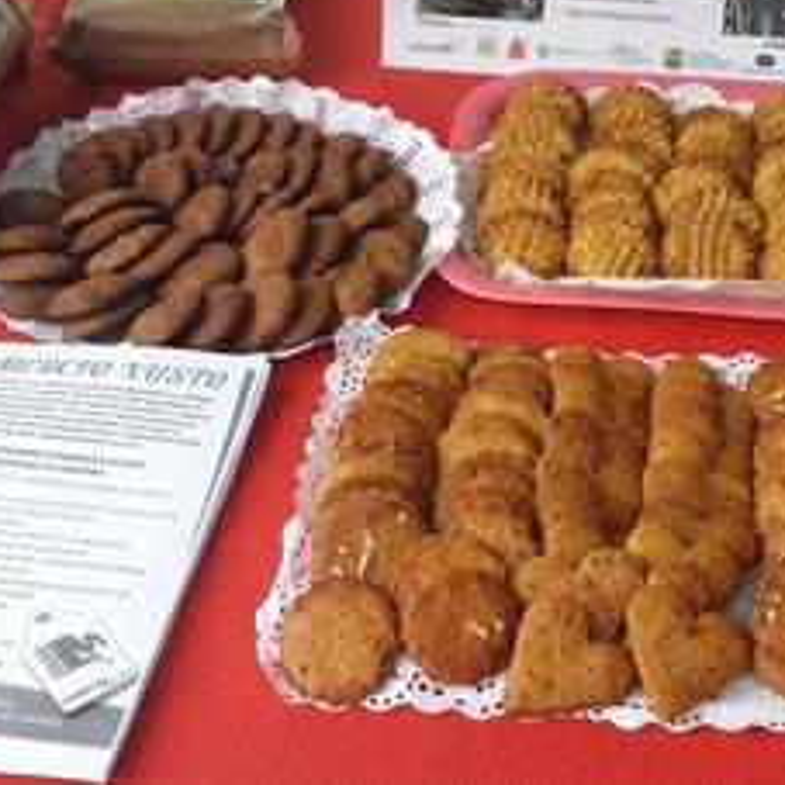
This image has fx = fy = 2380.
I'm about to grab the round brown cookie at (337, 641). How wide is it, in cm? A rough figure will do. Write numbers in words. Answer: Six centimetres.
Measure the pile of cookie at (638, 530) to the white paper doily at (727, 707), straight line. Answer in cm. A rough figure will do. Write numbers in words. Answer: Eleven centimetres.
